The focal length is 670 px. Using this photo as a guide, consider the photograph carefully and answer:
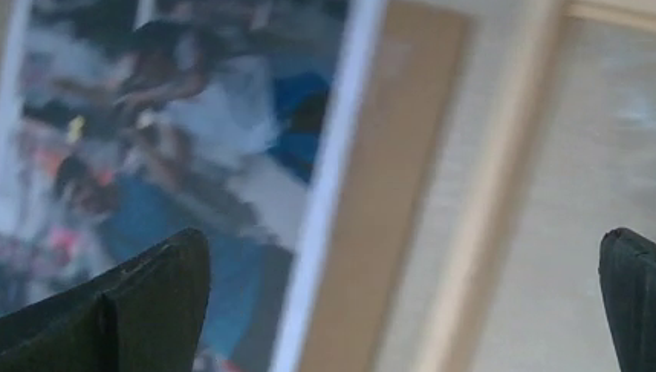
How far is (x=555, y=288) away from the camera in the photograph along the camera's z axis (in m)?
0.33

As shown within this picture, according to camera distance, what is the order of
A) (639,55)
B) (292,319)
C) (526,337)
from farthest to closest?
1. (292,319)
2. (526,337)
3. (639,55)

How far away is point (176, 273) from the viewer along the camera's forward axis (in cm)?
13.3

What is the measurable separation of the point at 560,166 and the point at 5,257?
0.42 m

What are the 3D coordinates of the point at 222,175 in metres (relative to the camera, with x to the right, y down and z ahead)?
(-0.065, -0.007, 0.433)

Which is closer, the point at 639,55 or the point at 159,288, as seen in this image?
the point at 159,288

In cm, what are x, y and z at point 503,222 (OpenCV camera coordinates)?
(9.4, 1.9, 34.4)

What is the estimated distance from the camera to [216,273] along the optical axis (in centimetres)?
43.7

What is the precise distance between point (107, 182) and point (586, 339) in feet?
1.09

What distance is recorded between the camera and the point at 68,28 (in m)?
0.50

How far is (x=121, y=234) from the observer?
18.81 inches

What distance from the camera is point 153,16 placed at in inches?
18.10

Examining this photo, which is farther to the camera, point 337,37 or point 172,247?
point 337,37

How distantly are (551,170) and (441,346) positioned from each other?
0.11 metres

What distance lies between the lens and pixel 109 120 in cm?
48.1

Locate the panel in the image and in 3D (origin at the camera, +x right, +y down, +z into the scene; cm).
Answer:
[393, 212], at (3.8, 1.5, 37.5)

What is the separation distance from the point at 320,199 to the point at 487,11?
0.14m

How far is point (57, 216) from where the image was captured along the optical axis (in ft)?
1.67
